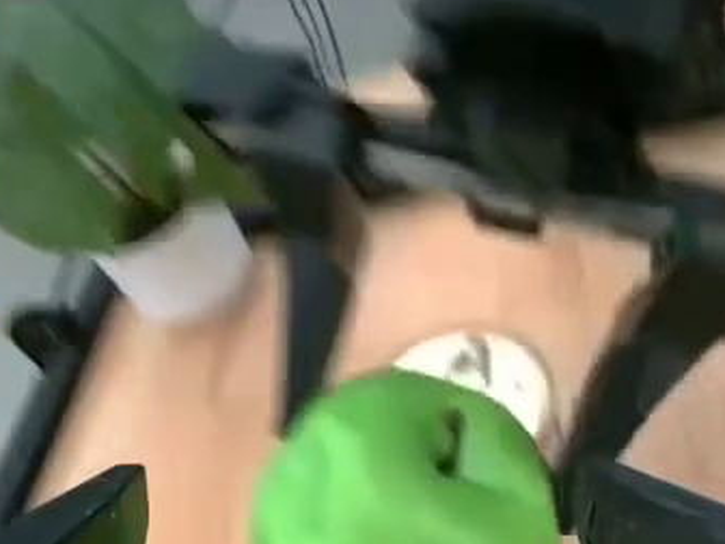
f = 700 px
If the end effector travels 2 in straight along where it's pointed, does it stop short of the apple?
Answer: no
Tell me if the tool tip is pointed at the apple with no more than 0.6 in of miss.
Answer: no
